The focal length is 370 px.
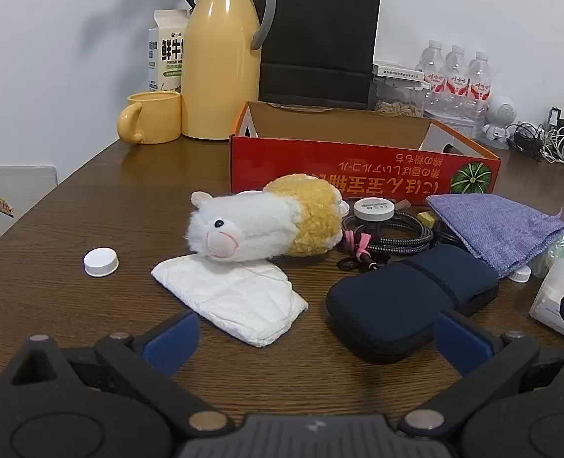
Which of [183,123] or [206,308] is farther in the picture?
[183,123]

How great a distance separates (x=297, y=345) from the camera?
0.227 meters

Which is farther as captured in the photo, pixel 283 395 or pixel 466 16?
pixel 466 16

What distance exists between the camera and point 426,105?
76.3 cm

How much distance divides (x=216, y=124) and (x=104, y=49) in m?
0.464

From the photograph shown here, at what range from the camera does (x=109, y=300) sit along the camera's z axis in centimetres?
25.1

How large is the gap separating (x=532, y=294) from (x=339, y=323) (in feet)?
0.620

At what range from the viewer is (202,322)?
0.786 feet

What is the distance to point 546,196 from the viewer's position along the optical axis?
50.9cm

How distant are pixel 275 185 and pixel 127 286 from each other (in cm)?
14.2

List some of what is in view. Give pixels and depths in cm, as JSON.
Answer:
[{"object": "yellow mug", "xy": [151, 119], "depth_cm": 56.7}, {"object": "purple fabric pouch", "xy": [493, 228], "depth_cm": 31.6}, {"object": "white cap", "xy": [100, 262], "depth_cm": 27.3}, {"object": "white folded cloth", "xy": [233, 295], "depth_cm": 25.1}, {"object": "milk carton", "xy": [166, 49], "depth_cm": 61.2}, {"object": "open red cardboard box", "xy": [360, 178], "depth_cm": 40.4}]

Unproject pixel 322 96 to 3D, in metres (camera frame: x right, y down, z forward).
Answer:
(0.080, -0.268, 0.715)

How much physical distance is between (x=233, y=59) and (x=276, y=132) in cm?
14.3

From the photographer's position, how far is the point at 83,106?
2.738 ft

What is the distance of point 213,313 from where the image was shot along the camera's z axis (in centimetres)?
23.3

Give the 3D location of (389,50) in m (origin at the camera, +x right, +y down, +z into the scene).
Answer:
(0.244, -0.418, 0.766)

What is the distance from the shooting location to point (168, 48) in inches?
24.07
